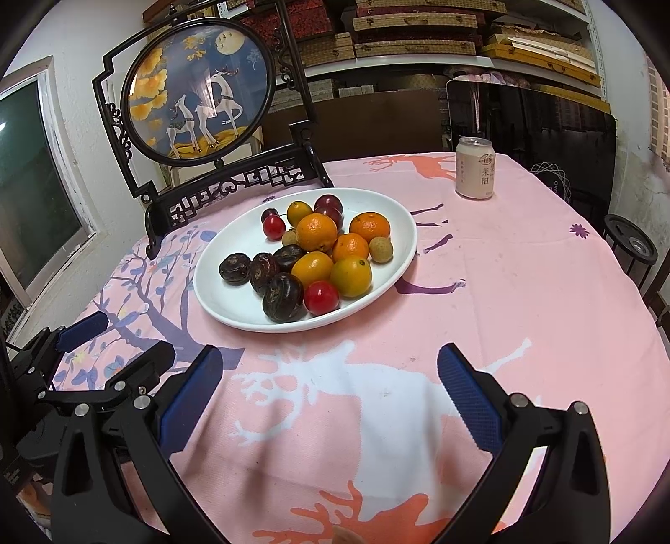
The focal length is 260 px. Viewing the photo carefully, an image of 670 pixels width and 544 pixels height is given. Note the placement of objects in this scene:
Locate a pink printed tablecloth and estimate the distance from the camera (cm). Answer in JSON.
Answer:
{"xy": [503, 293], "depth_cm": 20.1}

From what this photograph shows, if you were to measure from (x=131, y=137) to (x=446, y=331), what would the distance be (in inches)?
22.97

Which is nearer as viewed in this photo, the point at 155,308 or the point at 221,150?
the point at 155,308

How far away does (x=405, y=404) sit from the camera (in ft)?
0.509

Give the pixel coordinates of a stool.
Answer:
(630, 244)

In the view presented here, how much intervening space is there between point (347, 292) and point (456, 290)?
10.2cm

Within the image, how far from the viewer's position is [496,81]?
70.4 centimetres

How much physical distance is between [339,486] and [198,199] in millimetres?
523

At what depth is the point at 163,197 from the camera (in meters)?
0.432

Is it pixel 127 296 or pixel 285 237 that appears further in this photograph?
pixel 127 296

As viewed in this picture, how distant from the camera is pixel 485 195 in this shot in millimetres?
332

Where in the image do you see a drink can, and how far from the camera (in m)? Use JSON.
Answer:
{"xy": [474, 167], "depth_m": 0.310}

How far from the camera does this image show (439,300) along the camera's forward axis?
0.709ft

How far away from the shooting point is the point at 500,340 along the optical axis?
16.8 cm

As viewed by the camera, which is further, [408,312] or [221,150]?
[221,150]

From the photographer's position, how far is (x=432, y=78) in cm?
83.5

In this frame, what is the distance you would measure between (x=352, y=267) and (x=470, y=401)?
5.96 inches

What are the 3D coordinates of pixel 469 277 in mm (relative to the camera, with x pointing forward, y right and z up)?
(226, 135, -4)

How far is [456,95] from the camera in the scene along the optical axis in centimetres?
73.5

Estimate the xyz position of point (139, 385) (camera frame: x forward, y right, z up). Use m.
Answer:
(0.094, -0.097, -0.057)

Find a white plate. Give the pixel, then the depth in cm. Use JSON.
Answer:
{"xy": [225, 301], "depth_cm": 25.6}
